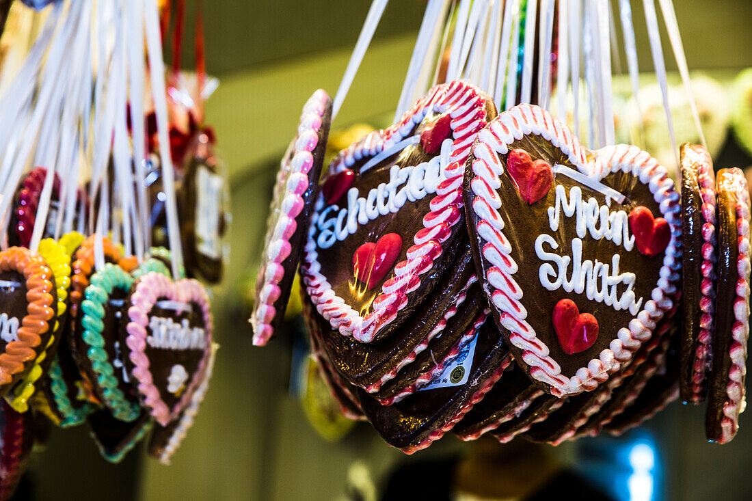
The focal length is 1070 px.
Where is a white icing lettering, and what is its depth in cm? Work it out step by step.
Location: (383, 198)
Endpoints: (316, 237), (448, 160)
Size in pixels = sqrt((448 - 316)^2 + (237 - 160)^2) = 153 px
Actual size ≈ 9.2 cm
Distance from the camera = focal length * actual size / size in pixels = 1070 * 9.2 / 153 = 64.3 cm
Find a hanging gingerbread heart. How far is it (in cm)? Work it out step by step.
Location: (571, 247)
Endpoints: (528, 104), (607, 378)
Size in pixels = sqrt((607 - 528)^2 + (378 - 104)^2) = 285 px
Actual size ≈ 16.0 cm
Distance from the camera = focal length * actual size / size in pixels = 1070 * 16.0 / 285 = 60.1 cm
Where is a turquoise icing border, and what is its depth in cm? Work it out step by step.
Location: (96, 328)
Endpoints: (111, 263), (113, 415)
Size in pixels = sqrt((113 - 111)^2 + (415 - 263)^2) = 152 px
Actual size ≈ 10.7 cm
Distance from the camera = focal length * actual size / size in pixels = 1070 * 10.7 / 152 = 75.3 cm
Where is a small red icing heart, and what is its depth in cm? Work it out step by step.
Location: (573, 327)
Endpoints: (559, 301), (586, 349)
Size in pixels = sqrt((586 - 559)^2 + (349 - 301)^2) = 55 px
Actual size ≈ 3.0 cm
Distance from the camera = focal length * actual size / size in pixels = 1070 * 3.0 / 55 = 58.4 cm
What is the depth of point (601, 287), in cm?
60.8
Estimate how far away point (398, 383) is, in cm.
62.5
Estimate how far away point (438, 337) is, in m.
0.614
